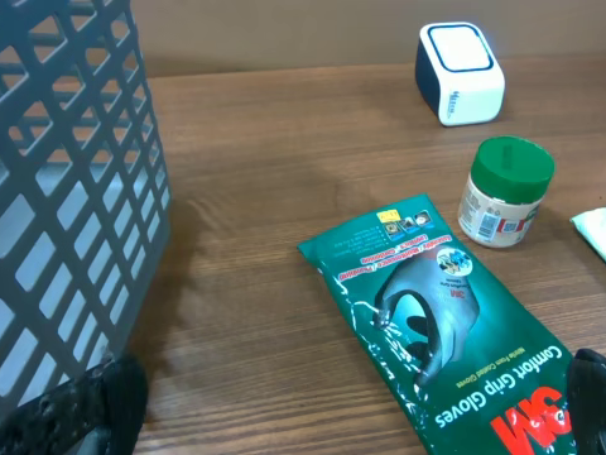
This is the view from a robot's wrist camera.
To line the gripper up with the grey basket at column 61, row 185, it needs to move 14.1 centimetres left.
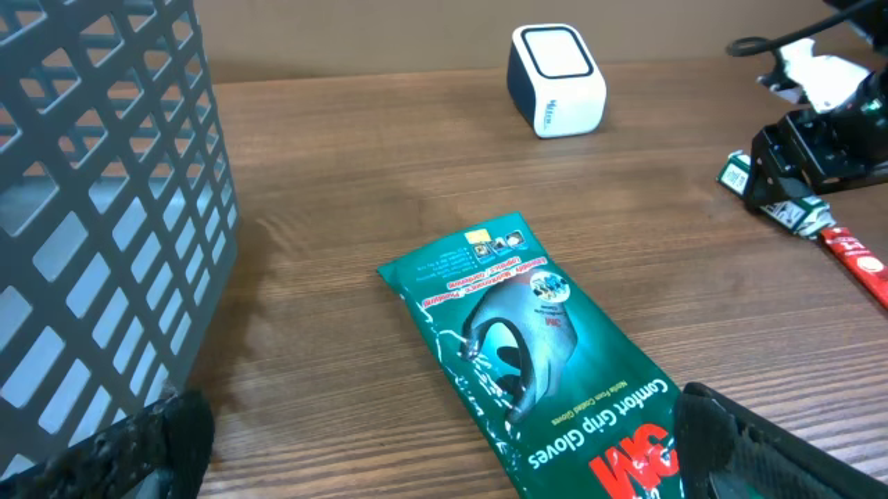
To line the gripper up with the grey basket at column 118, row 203, it needs to move 14.1 centimetres left.
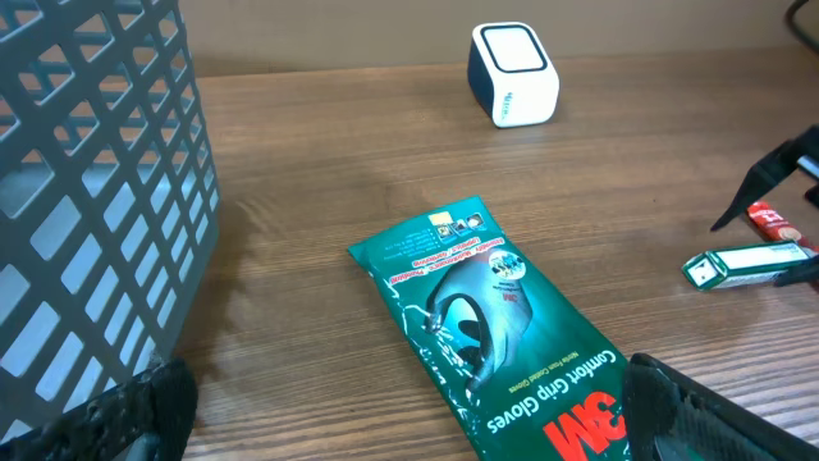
To line the gripper up with the grey basket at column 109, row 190, it needs to move 14.1 centimetres left.
